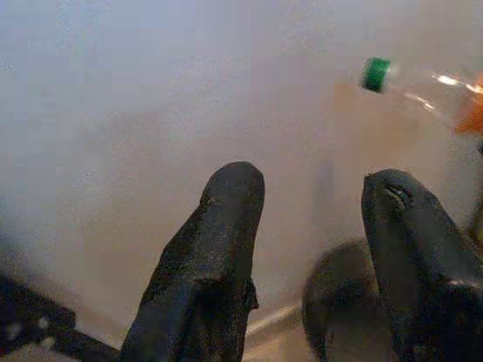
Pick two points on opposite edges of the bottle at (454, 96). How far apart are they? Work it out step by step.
True size ≈ 4.4 cm
Edge pixels: (450, 127), (457, 77)
Apparent size = sqrt((457 - 450)^2 + (127 - 77)^2) = 50 px
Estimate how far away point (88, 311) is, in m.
0.489
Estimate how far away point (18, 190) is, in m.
0.334
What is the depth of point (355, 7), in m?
0.353
